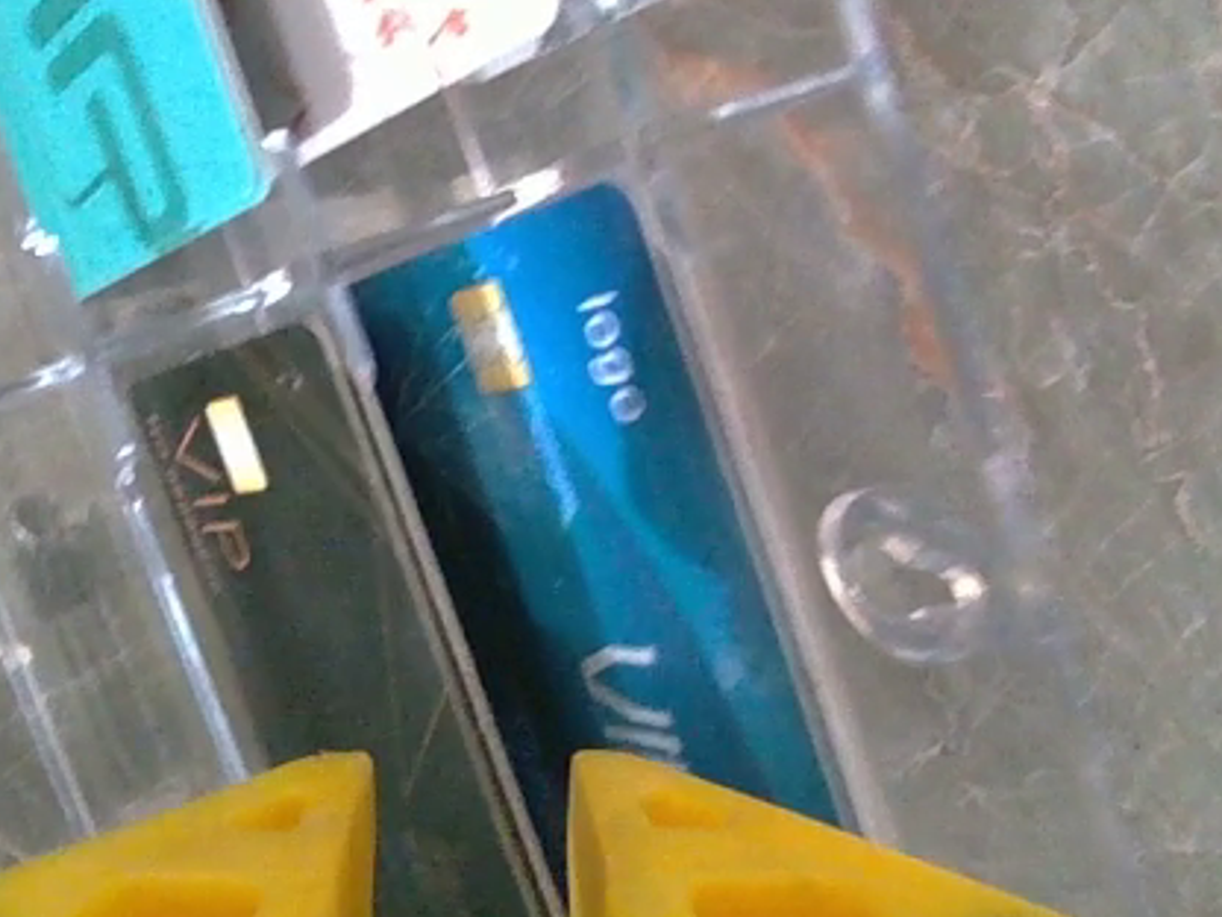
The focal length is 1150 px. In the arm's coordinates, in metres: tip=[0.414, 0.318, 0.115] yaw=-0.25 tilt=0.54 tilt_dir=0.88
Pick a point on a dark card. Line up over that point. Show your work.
Dark card: at (295, 565)
Spot straight below the gripper: (426, 735)
Error right in the image ≈ -0.011 m
Error up in the image ≈ 0.015 m
Image right, in the arm's axes = (cos(yaw), sin(yaw)) = (cos(-0.25), sin(-0.25)) = (0.969, -0.247)
Image up, in the arm's axes = (-sin(yaw), cos(yaw)) = (0.247, 0.969)
Move = error right × image right + error up × image up = -0.011 × (0.969, -0.247) + 0.015 × (0.247, 0.969) = (-0.007, 0.017) m
Goal = tip + move = (0.414, 0.318) + (-0.007, 0.017) = (0.407, 0.335) m
Length of the move = √((-0.007)² + 0.017²) = 0.018 m
Lined up before moving (within 0.02 m)? 0.018 < 0.02, so yes
